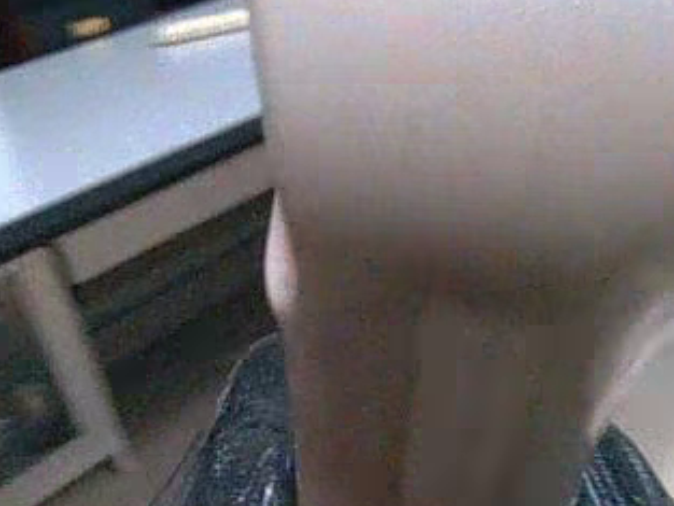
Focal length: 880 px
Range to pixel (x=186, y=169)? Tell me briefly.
25.3 inches.
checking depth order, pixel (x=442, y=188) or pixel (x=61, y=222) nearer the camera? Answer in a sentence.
Pixel (x=442, y=188) is in front.
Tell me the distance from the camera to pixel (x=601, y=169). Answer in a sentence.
I'd say 2.2 inches.
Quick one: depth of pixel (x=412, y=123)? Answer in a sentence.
It's 2.1 inches away.
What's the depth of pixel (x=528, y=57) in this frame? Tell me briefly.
Approximately 2.1 inches.
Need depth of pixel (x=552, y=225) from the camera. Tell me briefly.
Roughly 2.1 inches.
